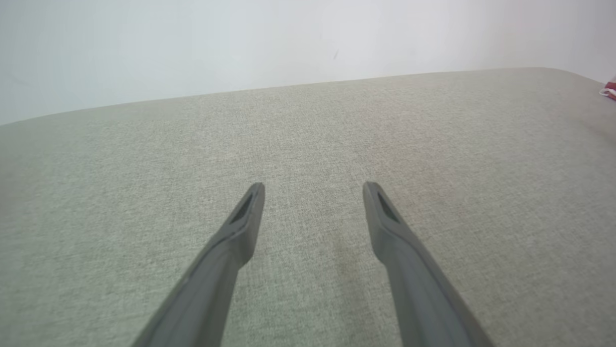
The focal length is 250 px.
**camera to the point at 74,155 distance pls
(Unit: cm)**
21.7

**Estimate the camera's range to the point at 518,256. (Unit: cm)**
14.0

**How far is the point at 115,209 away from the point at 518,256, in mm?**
261

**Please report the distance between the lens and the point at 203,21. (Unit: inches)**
17.6

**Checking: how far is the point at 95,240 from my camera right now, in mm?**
146

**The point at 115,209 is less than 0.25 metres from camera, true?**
yep

